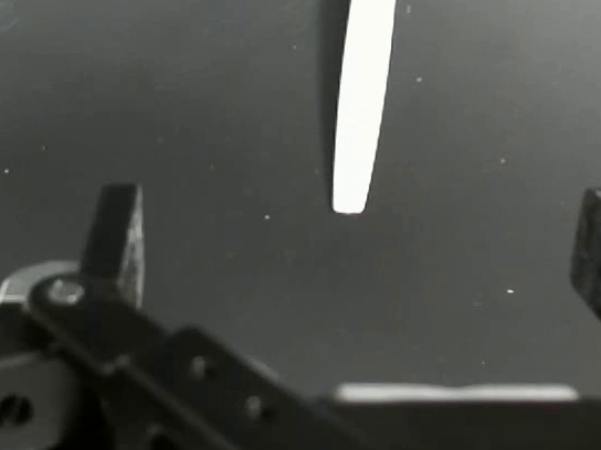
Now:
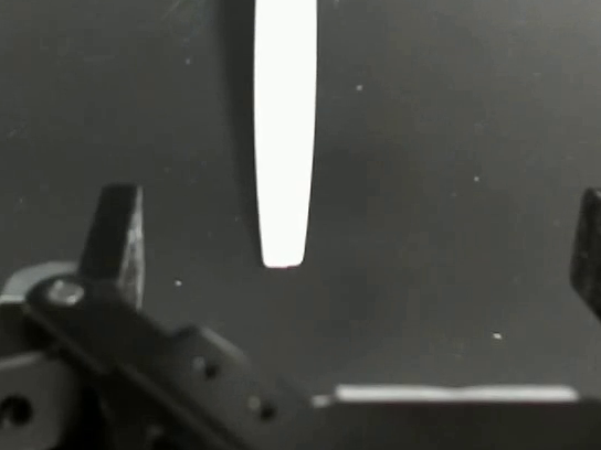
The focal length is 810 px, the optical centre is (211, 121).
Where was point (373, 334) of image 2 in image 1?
[413, 277]
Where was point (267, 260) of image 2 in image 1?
[337, 208]
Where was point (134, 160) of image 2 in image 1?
[244, 118]
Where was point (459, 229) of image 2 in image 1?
[486, 199]
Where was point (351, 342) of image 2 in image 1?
[395, 281]
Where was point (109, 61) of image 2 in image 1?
[238, 41]
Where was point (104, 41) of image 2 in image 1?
[236, 26]
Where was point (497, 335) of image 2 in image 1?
[510, 290]
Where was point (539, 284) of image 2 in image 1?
[547, 251]
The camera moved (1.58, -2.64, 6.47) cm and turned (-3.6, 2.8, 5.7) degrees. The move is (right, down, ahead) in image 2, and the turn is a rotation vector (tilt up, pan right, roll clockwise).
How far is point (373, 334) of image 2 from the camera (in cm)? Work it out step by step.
In image 1: (413, 277)
Lens distortion: small
With the camera's turn undone = (413, 277) rotated by (3.6, -2.8, -5.7) degrees = (381, 205)
Shift in y = 205 - 334 = -129 px
Pixels from centre = 205 - 121 = 84 px
Depth = (focal length * move down - pixels from centre * move ahead) / shift = (810 * (-2.64) - 84 * 6.47) / (-129) = (-2138.4 - 543.48) / (-129) = -2681.88 / (-129) = 20.8 cm
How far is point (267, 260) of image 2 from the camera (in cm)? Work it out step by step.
In image 1: (337, 208)
Lens distortion: small
With the camera's turn undone = (337, 208) rotated by (3.6, -2.8, -5.7) degrees = (302, 146)
Shift in y = 146 - 260 = -114 px
Pixels from centre = 146 - 121 = 25 px
Depth = (focal length * move down - pixels from centre * move ahead) / shift = (810 * (-2.64) - 25 * 6.47) / (-114) = (-2138.4 - 161.75) / (-114) = -2300.15 / (-114) = 20.2 cm
